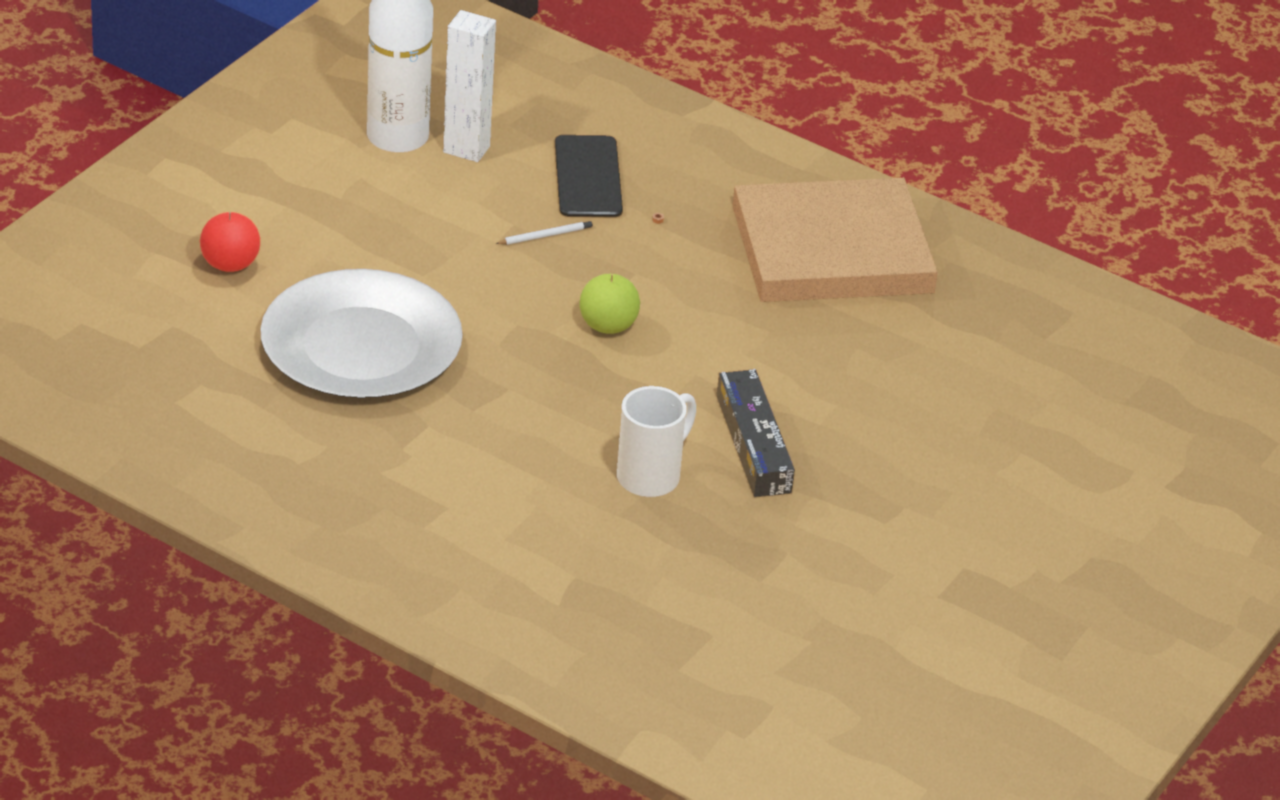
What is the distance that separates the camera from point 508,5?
5.955 m

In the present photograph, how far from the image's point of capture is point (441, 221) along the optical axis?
438.3 cm

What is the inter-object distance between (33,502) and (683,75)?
143.3 cm

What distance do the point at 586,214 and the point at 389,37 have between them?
1.039 feet

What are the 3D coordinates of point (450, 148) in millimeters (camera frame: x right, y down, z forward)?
(-232, -308, 4480)

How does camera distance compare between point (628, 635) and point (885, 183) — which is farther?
point (885, 183)

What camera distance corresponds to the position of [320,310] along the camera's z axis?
4.230m

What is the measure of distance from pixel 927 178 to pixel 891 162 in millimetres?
67

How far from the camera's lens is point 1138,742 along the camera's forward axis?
3789 mm

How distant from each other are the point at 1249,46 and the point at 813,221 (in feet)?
6.433

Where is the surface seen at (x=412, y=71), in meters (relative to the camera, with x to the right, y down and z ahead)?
(-0.274, -0.396, 4.410)

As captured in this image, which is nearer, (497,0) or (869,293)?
(869,293)

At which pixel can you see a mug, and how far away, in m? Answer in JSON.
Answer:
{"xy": [653, 439], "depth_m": 3.977}

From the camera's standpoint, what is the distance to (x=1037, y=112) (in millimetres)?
5936

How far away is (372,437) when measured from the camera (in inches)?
160.48

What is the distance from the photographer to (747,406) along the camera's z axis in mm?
4102

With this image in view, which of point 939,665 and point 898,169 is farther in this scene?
point 898,169

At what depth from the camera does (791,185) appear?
442.9 centimetres
